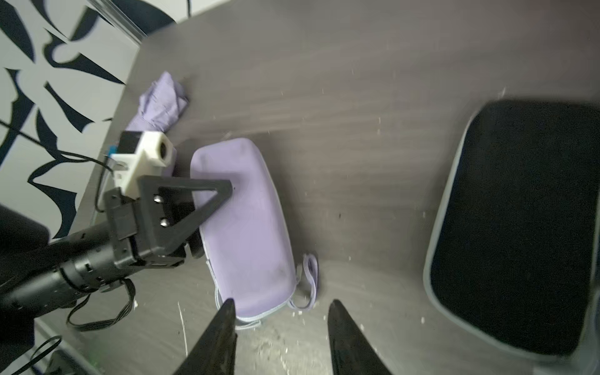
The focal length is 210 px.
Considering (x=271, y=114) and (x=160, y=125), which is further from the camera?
(x=160, y=125)

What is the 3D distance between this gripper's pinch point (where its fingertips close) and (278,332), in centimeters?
16.5

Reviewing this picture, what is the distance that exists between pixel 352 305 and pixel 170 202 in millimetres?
195

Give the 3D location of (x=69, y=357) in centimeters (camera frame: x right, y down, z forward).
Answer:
(-39.6, 28.3, 37.6)

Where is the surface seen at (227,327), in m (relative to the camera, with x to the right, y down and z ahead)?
(-0.024, 0.051, 0.082)

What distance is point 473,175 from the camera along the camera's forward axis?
167mm

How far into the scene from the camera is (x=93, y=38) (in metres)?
0.570

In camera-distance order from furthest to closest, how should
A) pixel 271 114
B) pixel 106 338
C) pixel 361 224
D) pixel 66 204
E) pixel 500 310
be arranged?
pixel 66 204 → pixel 106 338 → pixel 271 114 → pixel 361 224 → pixel 500 310

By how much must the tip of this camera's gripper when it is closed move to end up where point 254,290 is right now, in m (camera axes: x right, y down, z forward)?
(-0.033, 0.036, 0.099)

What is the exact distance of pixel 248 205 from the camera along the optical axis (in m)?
0.218

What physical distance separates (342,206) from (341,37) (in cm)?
22.4

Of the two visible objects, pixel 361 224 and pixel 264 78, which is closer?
pixel 361 224

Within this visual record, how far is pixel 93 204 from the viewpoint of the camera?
19.96 inches

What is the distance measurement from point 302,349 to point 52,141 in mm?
709

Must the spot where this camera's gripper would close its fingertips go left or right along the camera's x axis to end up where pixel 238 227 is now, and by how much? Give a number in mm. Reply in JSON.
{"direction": "left", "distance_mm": 52}

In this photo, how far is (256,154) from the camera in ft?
0.799

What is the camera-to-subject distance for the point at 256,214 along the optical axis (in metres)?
0.215

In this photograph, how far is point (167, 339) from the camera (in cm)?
29.6

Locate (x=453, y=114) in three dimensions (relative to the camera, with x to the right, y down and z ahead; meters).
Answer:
(0.160, -0.069, 0.205)

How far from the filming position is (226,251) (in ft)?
0.674

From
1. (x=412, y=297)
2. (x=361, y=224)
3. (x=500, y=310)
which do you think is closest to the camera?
(x=500, y=310)

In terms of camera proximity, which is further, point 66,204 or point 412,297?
point 66,204

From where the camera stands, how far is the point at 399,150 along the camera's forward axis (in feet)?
0.719

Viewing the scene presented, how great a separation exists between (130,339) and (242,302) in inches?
10.82

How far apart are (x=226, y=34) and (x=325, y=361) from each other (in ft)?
1.731

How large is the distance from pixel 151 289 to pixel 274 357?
234mm

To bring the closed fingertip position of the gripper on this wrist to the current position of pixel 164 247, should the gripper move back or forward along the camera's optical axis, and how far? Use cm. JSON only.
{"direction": "forward", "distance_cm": 7.2}
